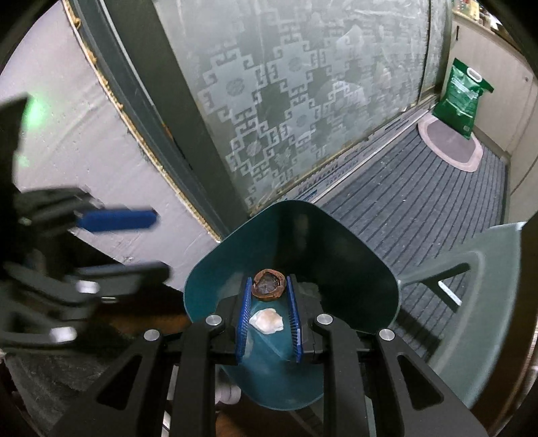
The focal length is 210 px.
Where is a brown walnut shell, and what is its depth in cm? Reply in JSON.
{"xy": [269, 283], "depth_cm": 12.4}
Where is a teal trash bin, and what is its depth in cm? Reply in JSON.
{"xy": [349, 269], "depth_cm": 30.1}
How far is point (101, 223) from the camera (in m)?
0.10
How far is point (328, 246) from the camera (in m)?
0.31
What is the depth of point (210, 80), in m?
0.20
